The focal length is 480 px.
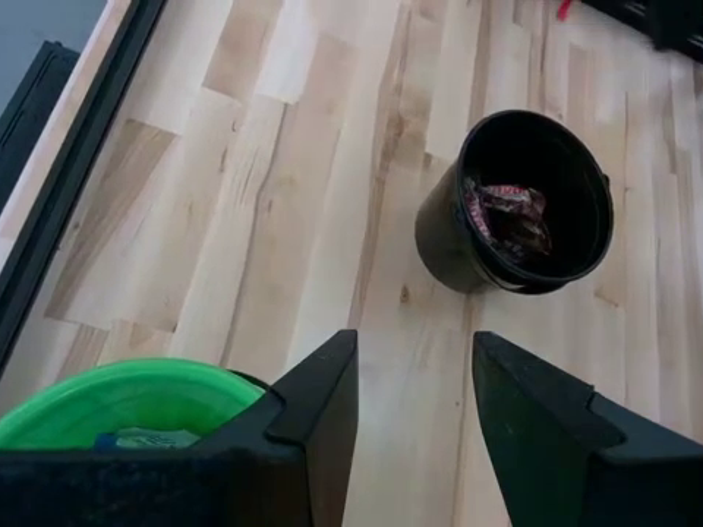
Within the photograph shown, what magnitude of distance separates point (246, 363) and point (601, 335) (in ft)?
1.19

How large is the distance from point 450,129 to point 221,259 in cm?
27.6

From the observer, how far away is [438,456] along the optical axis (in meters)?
0.40

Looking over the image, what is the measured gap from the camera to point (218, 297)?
38.4cm

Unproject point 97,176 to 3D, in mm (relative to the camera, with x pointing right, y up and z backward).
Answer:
(-200, 69, -382)

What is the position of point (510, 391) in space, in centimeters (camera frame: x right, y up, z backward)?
(2.8, -2.2, -8.1)

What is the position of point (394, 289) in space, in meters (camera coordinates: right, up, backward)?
(0.040, -0.023, -0.431)

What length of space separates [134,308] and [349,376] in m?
0.32

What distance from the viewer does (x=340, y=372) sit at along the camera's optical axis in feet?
0.27

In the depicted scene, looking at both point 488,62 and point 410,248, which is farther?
point 488,62

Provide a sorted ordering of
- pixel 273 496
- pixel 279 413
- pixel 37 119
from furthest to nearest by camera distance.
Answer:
pixel 37 119 > pixel 279 413 > pixel 273 496

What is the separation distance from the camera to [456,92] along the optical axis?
0.52 m

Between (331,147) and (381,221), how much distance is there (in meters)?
0.09

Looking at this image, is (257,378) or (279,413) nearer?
(279,413)

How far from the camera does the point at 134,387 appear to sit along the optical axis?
0.805ft

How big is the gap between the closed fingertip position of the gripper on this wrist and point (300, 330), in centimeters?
29.4

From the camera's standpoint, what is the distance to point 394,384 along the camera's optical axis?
0.41 meters

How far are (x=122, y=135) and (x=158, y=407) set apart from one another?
0.23m

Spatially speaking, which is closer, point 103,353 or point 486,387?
point 486,387

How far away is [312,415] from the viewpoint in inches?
2.59

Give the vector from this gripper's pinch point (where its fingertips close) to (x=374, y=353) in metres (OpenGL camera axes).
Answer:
(0.004, -0.057, -0.299)

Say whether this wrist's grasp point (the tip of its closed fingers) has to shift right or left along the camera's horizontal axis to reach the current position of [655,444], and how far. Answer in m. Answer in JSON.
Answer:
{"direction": "right", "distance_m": 0.023}

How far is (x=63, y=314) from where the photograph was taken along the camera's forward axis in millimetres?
348

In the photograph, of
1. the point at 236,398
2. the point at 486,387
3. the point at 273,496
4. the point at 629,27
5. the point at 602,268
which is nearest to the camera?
the point at 273,496

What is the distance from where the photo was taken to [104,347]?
35.0 cm

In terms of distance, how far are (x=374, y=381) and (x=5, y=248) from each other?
289 mm

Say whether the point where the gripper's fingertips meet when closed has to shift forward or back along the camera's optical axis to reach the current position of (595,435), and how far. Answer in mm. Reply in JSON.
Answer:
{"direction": "back", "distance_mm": 49}
